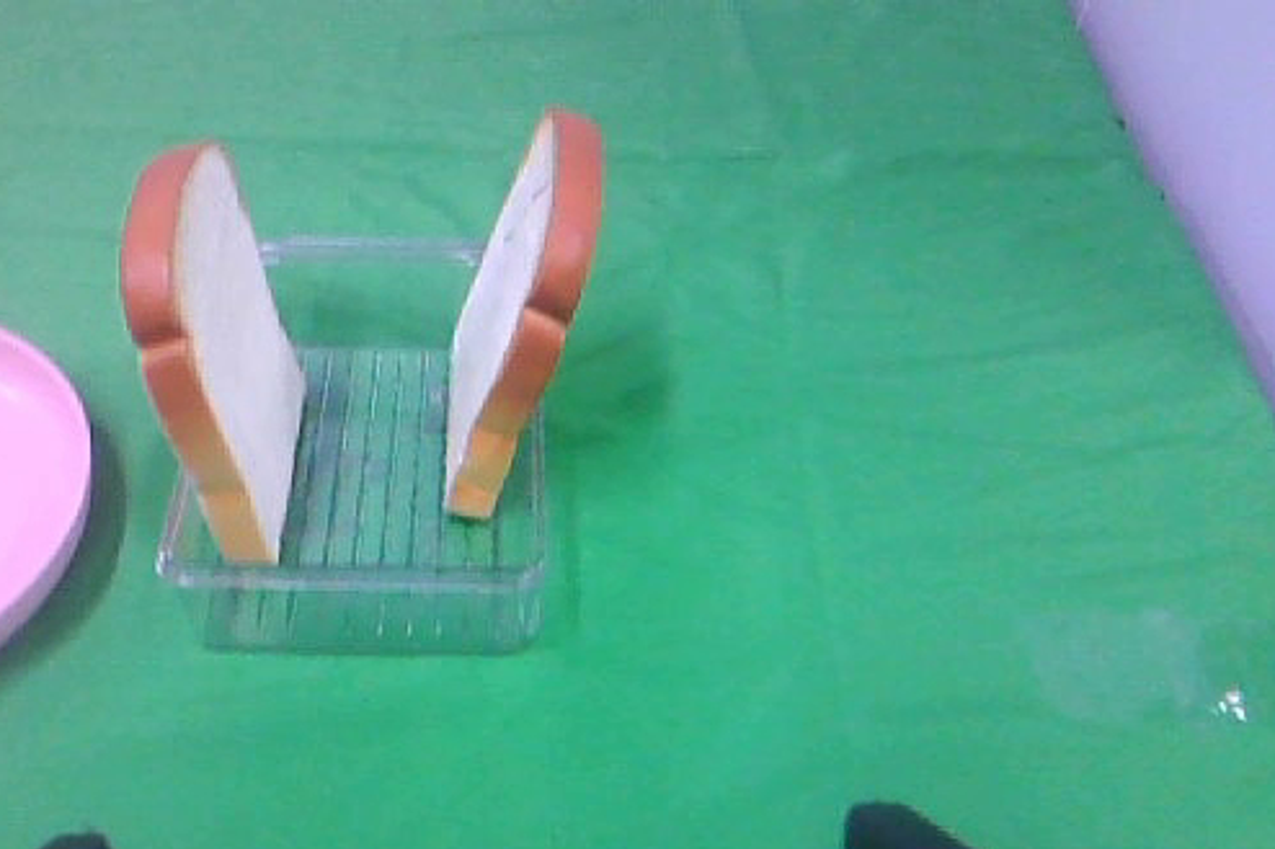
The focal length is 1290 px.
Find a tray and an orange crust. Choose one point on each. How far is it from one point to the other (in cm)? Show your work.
Tray: pixel (378, 574), depth ≈ 43.6 cm
Orange crust: pixel (579, 148), depth ≈ 45.3 cm
Difference across the image ≈ 16.4 cm
Depth difference = 45.3 − 43.6 = 1.7 cm
Straight-line distance = √(difference across the image² + depth difference²) = √(16.4² + 1.7²) = 16.5 cm
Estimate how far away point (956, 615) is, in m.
0.479
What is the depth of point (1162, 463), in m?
0.533
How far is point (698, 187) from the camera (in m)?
0.673
